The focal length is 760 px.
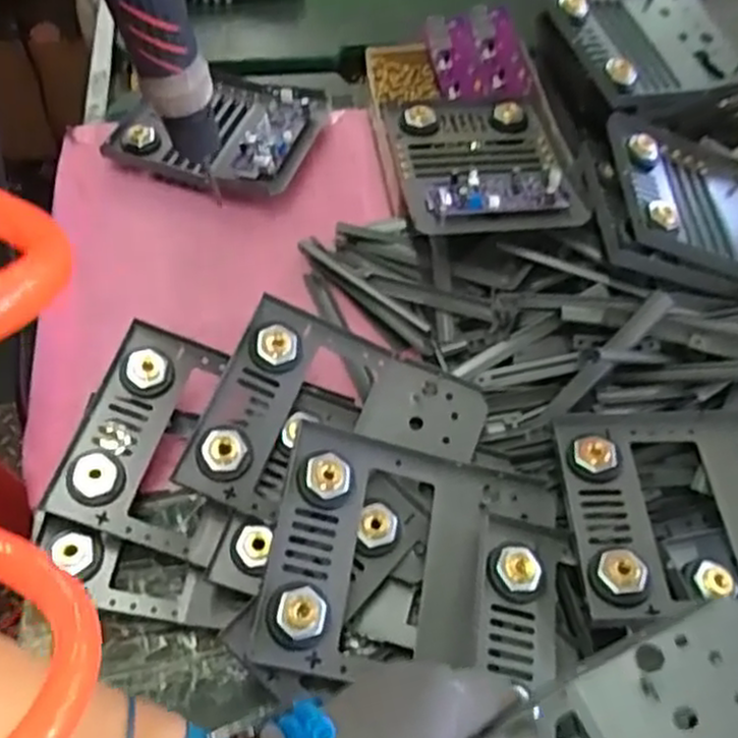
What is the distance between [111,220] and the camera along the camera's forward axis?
2.468 feet

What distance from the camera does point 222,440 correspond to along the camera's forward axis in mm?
520

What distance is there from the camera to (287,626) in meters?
0.449

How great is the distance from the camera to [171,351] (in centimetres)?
58.1

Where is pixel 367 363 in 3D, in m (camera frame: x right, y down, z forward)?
(-0.001, -0.004, 0.569)

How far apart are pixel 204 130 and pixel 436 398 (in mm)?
249

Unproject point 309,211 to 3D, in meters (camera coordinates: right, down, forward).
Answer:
(-0.055, -0.147, 0.700)

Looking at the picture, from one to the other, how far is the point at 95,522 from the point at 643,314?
1.371 ft

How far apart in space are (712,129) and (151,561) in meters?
0.642

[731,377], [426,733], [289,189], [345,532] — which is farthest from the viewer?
[289,189]

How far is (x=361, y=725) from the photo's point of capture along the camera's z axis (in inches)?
12.15

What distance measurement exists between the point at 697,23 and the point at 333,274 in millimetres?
436

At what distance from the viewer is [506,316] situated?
602 millimetres

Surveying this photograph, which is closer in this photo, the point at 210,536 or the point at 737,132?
the point at 210,536

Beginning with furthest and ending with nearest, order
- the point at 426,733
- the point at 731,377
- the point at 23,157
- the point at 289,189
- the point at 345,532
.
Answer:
the point at 23,157
the point at 289,189
the point at 731,377
the point at 345,532
the point at 426,733

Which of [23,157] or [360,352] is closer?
[360,352]

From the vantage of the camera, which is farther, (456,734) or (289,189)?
(289,189)

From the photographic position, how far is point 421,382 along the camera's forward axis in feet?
1.866

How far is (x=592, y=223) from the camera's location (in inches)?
24.94

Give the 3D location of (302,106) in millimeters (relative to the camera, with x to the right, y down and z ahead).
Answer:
(-66, -262, 750)

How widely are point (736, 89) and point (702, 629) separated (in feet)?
1.819

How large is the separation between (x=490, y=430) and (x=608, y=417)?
8.7cm

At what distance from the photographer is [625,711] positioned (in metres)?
0.329
